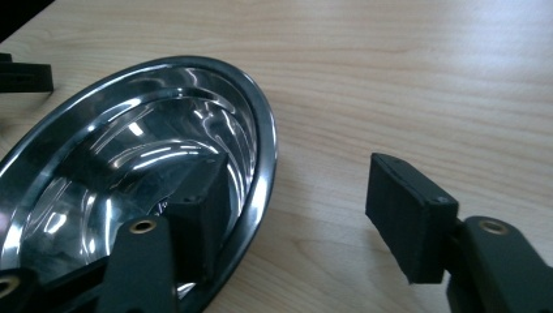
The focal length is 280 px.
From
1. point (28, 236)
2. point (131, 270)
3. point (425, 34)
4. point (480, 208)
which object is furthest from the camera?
point (425, 34)

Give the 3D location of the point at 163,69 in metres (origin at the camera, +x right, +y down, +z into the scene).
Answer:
(-0.057, -0.045, 0.145)

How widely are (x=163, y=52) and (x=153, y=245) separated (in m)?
0.223

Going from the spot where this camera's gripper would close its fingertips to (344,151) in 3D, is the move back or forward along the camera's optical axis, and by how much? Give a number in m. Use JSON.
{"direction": "forward", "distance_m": 0.030}

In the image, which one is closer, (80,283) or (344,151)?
(80,283)

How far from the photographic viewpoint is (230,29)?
234mm

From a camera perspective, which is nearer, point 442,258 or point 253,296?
point 442,258

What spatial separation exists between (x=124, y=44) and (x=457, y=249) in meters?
0.307

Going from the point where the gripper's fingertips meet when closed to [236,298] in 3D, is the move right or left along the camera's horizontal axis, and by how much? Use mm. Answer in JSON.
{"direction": "left", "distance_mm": 25}

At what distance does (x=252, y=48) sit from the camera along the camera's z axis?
0.211m

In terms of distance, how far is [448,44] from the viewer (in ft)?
0.531

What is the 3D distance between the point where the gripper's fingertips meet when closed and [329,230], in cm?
3.0

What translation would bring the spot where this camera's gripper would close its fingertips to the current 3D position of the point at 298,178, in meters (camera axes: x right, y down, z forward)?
(0.002, 0.002, 0.029)

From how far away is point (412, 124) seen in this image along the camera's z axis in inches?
5.50

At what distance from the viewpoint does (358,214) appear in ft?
0.405

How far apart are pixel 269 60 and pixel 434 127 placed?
0.376 ft

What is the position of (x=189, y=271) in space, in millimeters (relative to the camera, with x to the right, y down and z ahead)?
(-22, 29, 71)

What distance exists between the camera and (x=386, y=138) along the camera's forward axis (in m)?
0.139

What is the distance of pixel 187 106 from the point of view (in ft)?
0.506

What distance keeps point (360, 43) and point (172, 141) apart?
0.433 ft

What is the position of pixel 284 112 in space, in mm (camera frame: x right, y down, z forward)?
(6, -26, 167)

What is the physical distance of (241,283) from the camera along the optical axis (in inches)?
4.76

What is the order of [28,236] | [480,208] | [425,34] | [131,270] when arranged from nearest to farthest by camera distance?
1. [131,270]
2. [480,208]
3. [28,236]
4. [425,34]

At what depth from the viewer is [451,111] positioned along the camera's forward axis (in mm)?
138

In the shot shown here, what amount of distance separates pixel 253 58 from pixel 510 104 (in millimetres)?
152

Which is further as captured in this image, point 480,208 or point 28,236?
point 28,236

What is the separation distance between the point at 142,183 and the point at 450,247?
0.482 ft
